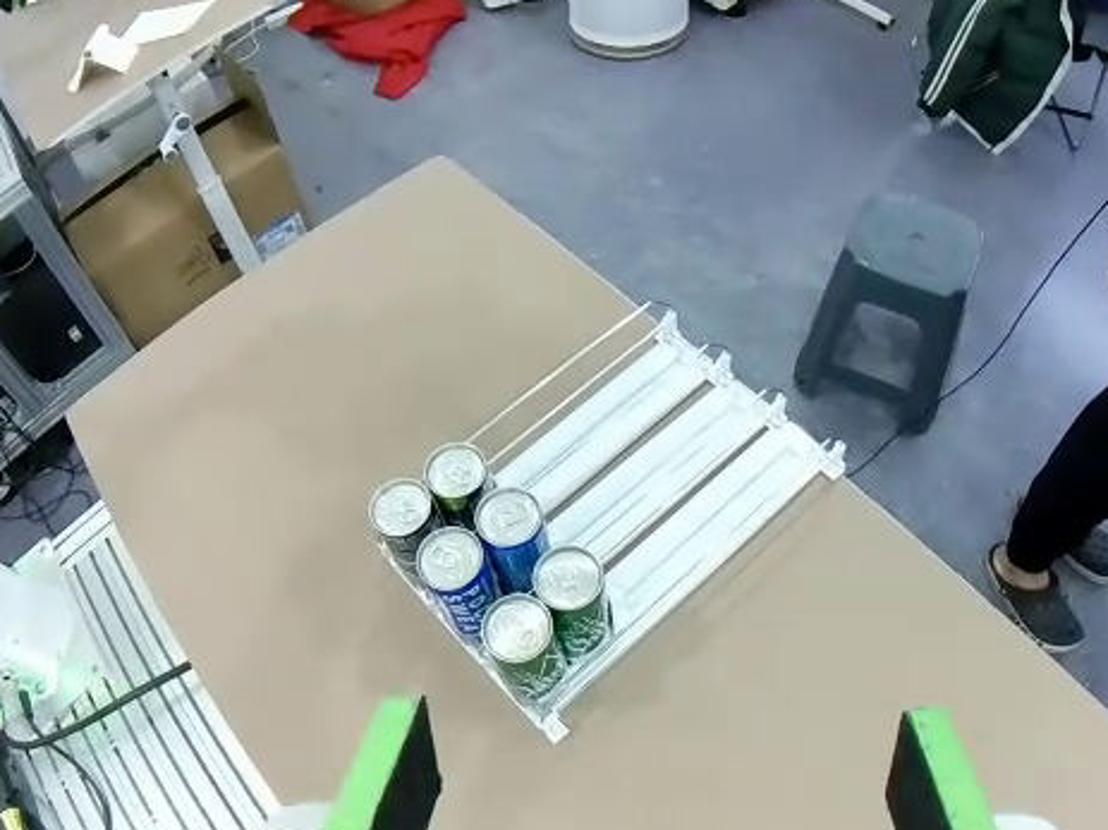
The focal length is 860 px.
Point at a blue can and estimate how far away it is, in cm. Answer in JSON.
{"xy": [510, 520], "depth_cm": 64.6}
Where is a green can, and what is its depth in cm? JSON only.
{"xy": [515, 630], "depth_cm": 60.4}
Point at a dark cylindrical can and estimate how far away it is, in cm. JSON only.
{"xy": [568, 575], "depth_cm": 62.3}
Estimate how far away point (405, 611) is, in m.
0.761
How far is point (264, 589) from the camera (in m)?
0.773
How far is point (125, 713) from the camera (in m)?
0.840
